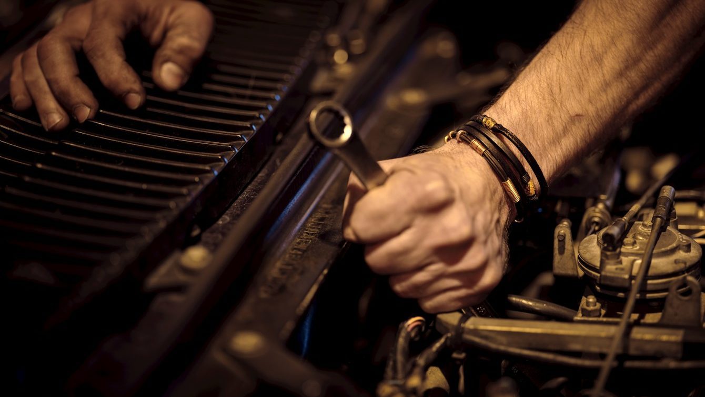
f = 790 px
Query: please estimate depth for the metal tool
Reply in plain English.
Result: 0.428 m.
Query: Estimate the distance between the camera and the bracelet near x=493, y=165. Reply in plain English.
Result: Around 0.496 m.
Query: What's the z-distance of point x=161, y=150 from the camera? Reply in plain English.
Result: Roughly 0.533 m.
